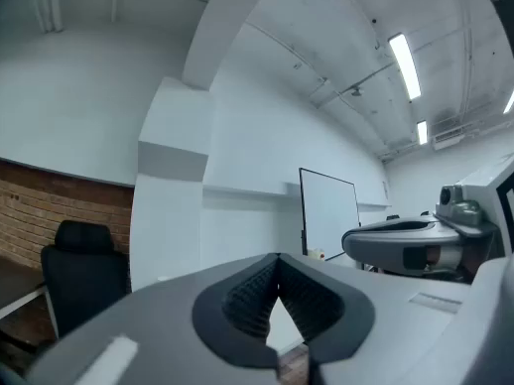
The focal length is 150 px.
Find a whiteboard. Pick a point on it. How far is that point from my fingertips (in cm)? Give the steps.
Where the fingertips would meet: pixel (286, 248), depth ≈ 11.0 cm
Whiteboard: pixel (327, 208), depth ≈ 150.5 cm
Forward = object depth − fingertip depth = 150.5 − 11.0 = 139.5 cm
Right of the fingertips ≈ 53.1 cm
Down from the fingertips ≈ 25.0 cm
Straight-line distance = √(forward² + right² + down²) = √(139.5² + 53.1² + 25.0²) = 151.3 cm
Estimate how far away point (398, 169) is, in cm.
429.5
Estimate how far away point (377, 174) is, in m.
3.771
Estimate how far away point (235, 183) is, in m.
1.108
